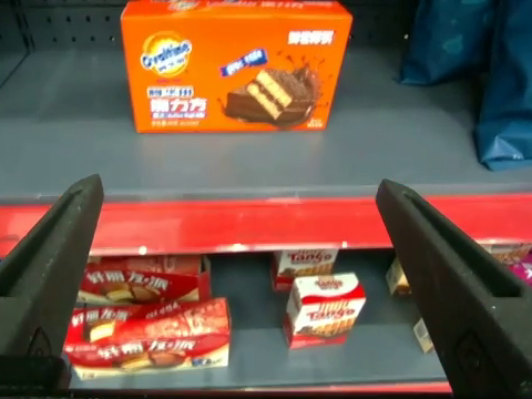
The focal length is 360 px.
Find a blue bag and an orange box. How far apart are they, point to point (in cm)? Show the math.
Blue bag: pixel (524, 126), depth ≈ 29.3 cm
Orange box: pixel (234, 61), depth ≈ 29.3 cm
Gap across the image ≈ 24.3 cm
Depth gap = 29.3 − 29.3 = 0.0 cm
Straight-line distance = √(gap across the image² + depth gap²) = √(24.3² + 0.0²) = 24.3 cm
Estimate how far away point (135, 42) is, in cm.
28.0
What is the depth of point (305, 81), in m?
0.305
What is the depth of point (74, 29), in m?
0.485
